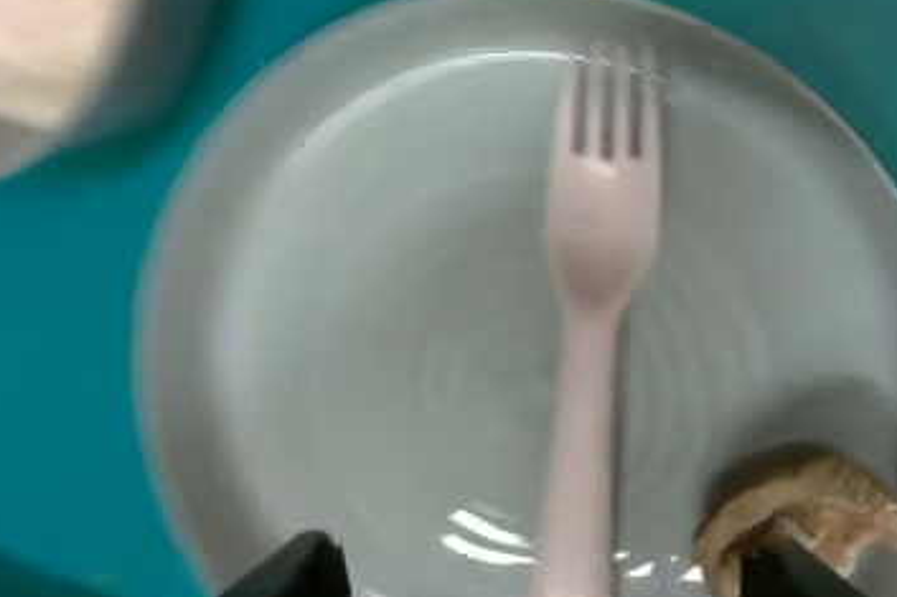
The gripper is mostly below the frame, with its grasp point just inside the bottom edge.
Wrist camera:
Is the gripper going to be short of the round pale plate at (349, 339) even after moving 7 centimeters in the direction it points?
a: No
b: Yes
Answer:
b
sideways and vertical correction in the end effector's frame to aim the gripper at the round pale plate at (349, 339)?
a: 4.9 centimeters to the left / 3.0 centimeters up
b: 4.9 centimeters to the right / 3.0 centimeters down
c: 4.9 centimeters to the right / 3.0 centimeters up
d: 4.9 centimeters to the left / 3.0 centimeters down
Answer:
d
